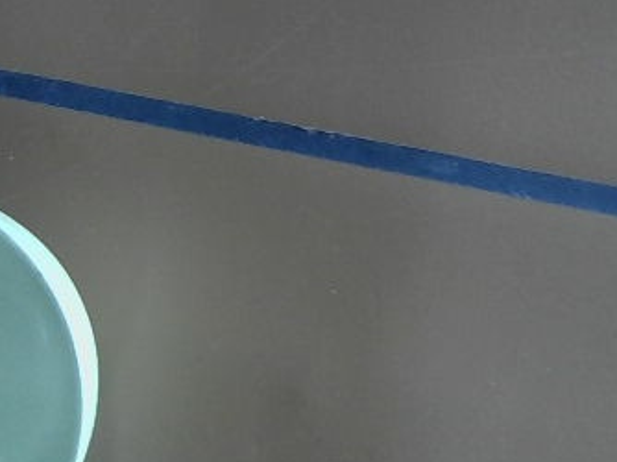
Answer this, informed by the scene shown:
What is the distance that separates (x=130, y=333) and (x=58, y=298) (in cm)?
5.8

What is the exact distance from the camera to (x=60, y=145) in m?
0.313

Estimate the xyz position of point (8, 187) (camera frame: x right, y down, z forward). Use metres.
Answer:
(-0.112, -0.016, 0.318)

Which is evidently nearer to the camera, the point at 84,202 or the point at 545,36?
the point at 545,36

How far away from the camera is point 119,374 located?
321 millimetres

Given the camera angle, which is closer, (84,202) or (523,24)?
(523,24)

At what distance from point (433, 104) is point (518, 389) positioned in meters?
0.103

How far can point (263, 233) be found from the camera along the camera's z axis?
0.308 m

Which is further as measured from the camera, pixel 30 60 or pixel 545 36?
pixel 30 60

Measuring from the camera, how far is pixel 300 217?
1.004 feet

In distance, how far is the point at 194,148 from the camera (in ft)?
1.009

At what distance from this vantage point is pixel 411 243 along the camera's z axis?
0.993ft

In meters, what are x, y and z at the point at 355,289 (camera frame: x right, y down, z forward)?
(0.017, 0.020, 0.307)

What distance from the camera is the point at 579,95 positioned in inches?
11.44

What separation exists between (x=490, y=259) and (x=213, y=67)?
0.392 feet

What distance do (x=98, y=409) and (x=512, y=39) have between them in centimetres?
20.1

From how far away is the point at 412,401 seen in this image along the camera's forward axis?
1.013ft

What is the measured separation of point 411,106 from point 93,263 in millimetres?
129

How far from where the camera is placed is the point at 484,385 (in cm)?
30.5

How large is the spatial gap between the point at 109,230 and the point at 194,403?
7.0 cm

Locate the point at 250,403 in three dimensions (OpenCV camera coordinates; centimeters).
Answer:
(-2.1, 6.2, 31.6)
